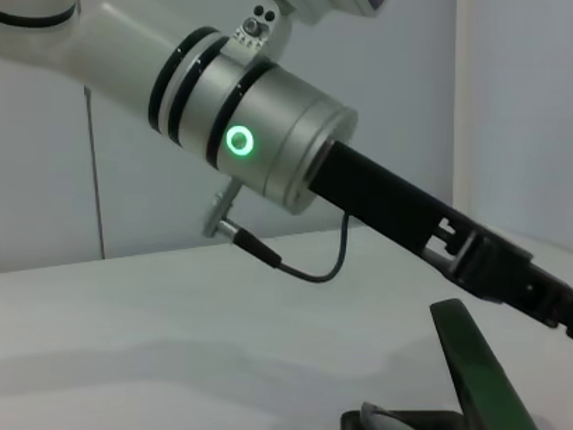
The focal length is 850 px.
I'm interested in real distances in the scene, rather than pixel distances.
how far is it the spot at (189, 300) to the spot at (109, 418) 0.207 meters
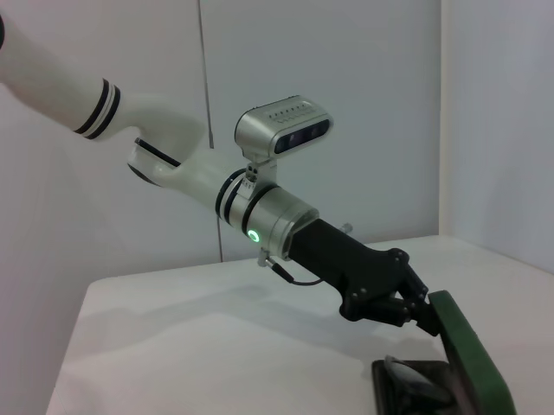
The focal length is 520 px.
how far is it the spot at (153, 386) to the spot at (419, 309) 0.245 meters
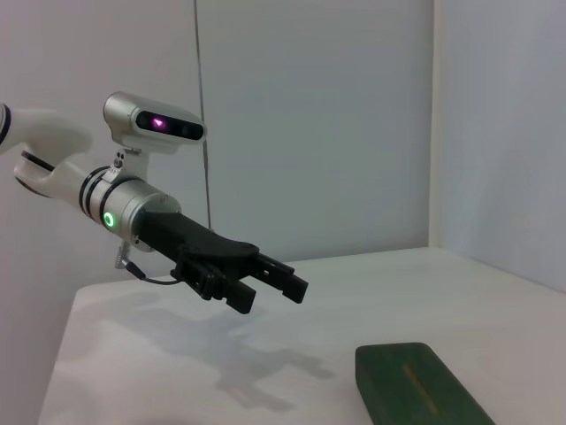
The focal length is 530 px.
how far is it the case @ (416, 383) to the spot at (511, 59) 0.530 meters
